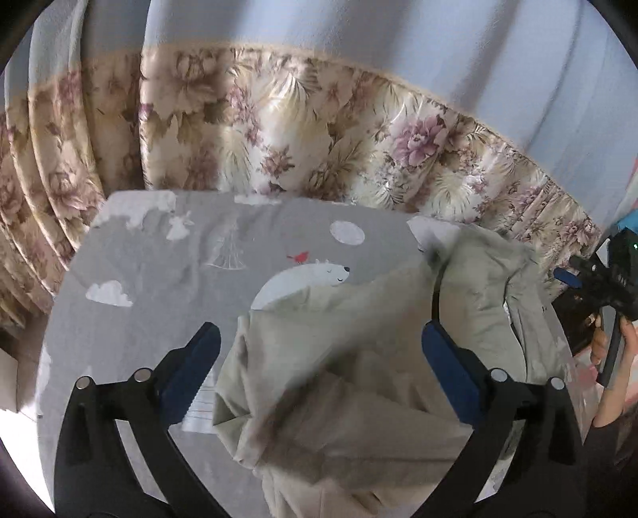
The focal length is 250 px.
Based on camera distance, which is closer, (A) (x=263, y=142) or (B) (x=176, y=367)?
(B) (x=176, y=367)

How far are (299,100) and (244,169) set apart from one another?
166mm

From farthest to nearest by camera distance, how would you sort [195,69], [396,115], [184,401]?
[396,115] > [195,69] > [184,401]

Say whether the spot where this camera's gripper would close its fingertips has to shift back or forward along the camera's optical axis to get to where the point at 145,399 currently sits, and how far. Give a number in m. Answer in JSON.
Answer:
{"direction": "back", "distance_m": 0.080}

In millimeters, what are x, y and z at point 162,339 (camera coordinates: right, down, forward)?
(-166, 88, 212)

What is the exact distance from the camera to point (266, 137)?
339mm

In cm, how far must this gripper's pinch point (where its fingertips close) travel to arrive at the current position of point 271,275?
18.3

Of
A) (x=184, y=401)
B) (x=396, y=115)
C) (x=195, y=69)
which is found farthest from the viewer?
(x=396, y=115)

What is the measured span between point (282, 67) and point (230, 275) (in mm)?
285

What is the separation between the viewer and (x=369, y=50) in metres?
0.278

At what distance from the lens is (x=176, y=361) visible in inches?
2.86

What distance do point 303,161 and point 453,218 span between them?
443 millimetres

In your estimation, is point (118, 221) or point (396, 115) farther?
point (396, 115)

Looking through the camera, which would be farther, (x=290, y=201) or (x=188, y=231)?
(x=290, y=201)

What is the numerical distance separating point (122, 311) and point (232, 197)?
24.8 centimetres

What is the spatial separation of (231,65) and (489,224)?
2.598 ft

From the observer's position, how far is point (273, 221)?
0.366 meters

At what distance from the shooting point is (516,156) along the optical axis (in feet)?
1.336

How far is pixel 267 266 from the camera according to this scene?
0.309 m

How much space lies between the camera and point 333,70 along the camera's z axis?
274 millimetres

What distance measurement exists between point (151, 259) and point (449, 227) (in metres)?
0.564

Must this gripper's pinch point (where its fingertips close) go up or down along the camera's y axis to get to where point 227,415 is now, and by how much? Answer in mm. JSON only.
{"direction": "down", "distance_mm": 105}

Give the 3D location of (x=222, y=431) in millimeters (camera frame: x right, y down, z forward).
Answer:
(-82, 147, 156)

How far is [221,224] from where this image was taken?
1.103 feet

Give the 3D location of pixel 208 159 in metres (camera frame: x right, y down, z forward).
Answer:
(-0.216, -0.188, 0.418)

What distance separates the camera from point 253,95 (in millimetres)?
310

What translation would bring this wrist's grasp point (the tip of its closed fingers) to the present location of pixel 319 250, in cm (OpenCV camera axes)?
(0.1, -4.2, 22.0)
